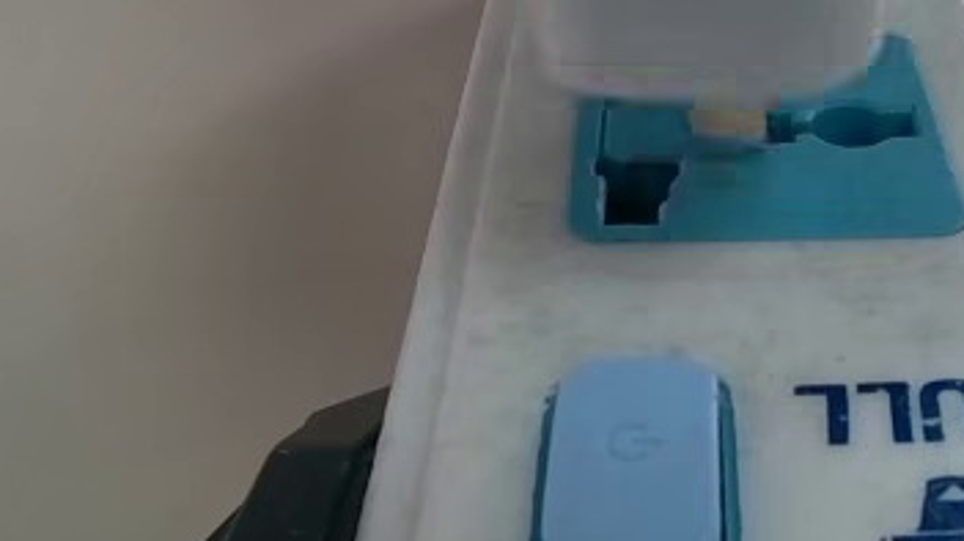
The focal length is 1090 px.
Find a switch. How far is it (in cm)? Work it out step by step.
Position in the image: (633, 523)
Edge pixels: (542, 486), (723, 486)
Span in pixels = 723 - 542 = 181 px
True span ≈ 1.1 cm
Distance from the camera = focal length · true span / span in pixels = 1090 · 1.1 / 181 = 6.6 cm
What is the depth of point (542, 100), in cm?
10.6
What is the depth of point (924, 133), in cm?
9.8
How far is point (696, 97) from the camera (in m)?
0.081
